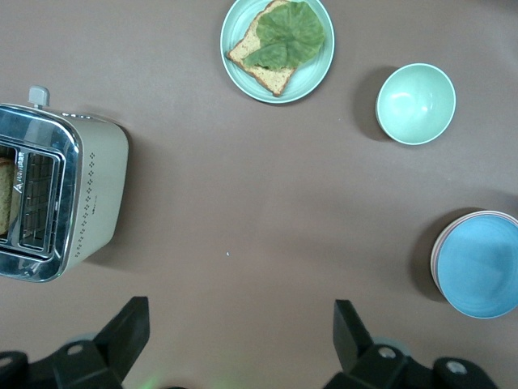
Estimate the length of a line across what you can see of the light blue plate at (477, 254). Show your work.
Physical size ≈ 21.0 cm
Edges: (476, 212), (476, 317)
Size in pixels = 317 − 212 = 105 px
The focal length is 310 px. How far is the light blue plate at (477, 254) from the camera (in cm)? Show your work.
Depth = focal length × physical size / size in pixels = 310 × 21.0 / 105 = 62.0 cm
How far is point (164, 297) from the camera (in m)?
0.66
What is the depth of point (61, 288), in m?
0.65
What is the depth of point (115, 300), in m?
0.66
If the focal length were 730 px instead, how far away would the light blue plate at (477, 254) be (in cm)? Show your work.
Depth = focal length × physical size / size in pixels = 730 × 21.0 / 105 = 146.0 cm
